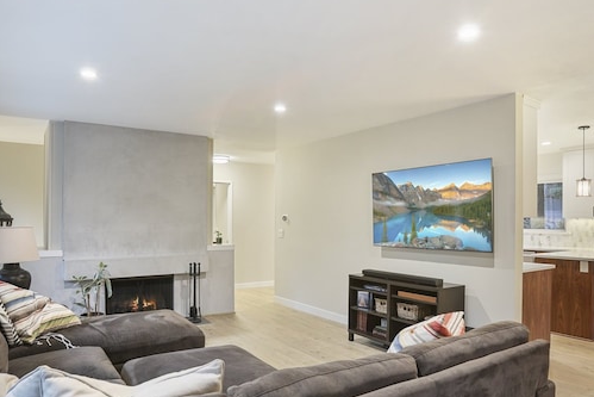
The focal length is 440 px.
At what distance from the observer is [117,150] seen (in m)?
5.45

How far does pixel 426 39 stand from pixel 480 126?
5.61ft

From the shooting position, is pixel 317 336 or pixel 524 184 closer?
pixel 524 184

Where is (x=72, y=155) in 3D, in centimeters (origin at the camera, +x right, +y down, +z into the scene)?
(-263, -50, 516)

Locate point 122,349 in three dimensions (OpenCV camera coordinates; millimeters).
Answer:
(-1225, 1060, 3013)

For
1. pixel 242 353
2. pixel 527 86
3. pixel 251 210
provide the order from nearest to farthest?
pixel 242 353, pixel 527 86, pixel 251 210

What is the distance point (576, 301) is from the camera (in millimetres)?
4920

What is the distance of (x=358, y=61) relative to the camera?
122 inches

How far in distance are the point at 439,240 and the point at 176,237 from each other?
133 inches

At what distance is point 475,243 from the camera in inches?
160

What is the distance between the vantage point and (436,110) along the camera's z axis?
4.47 meters

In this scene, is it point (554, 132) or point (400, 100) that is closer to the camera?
point (400, 100)

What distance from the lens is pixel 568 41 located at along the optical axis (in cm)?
275

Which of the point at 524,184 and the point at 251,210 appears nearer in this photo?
the point at 524,184

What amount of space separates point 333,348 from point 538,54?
10.5 feet

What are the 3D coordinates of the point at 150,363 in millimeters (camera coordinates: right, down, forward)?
(-857, 963, 2515)

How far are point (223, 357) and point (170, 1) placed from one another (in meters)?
2.02

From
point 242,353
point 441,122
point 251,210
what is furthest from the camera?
point 251,210

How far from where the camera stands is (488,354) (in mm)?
1829

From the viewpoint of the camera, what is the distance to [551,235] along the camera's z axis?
274 inches

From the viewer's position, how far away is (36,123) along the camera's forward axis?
5436 mm

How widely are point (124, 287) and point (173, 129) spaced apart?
6.92 ft

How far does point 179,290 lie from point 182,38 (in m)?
3.94
